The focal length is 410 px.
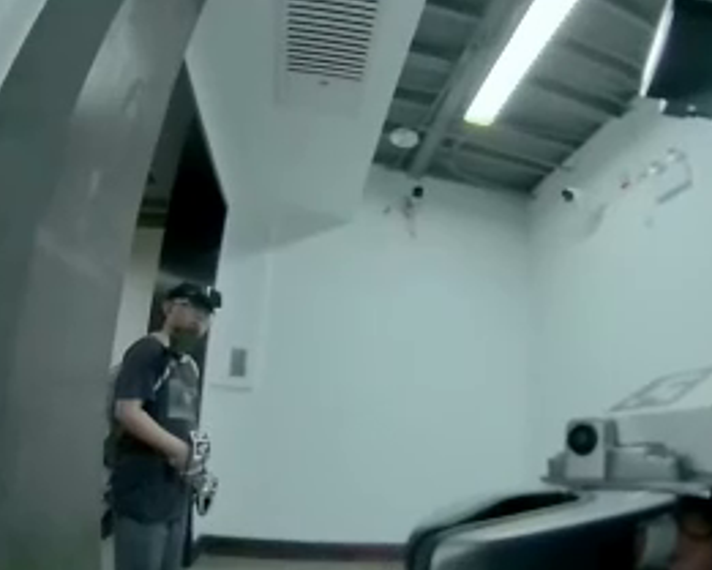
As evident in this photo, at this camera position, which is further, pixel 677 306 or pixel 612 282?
pixel 612 282

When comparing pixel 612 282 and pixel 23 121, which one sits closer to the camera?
pixel 23 121

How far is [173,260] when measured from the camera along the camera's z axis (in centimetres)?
288.9

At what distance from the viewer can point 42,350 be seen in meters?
0.640

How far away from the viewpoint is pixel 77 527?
2.329 ft

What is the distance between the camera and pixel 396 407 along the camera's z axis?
301.6 centimetres

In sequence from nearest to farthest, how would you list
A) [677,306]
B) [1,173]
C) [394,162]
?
[1,173] → [677,306] → [394,162]

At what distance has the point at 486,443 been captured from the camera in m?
3.009

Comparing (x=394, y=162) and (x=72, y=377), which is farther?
(x=394, y=162)

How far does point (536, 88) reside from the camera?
104.35 inches

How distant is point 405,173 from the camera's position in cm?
363.1

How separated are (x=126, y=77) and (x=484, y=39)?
2.041 meters

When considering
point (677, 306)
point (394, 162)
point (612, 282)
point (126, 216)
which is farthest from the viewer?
point (394, 162)

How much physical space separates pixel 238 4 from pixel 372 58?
0.594m

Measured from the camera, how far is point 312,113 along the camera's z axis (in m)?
2.123

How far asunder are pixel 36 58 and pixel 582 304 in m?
3.218

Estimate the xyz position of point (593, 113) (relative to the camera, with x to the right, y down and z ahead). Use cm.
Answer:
(167.3, -129.3, 274.5)

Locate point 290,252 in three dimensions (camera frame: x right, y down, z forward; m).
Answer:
(-0.515, -0.267, 3.284)

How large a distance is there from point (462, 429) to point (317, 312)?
1.462m

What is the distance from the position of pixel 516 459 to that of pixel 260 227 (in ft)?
9.182

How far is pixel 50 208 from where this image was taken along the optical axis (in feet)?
2.097

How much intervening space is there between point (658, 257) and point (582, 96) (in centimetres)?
123.2

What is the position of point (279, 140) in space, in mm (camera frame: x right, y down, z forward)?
(-424, -829, 2337)
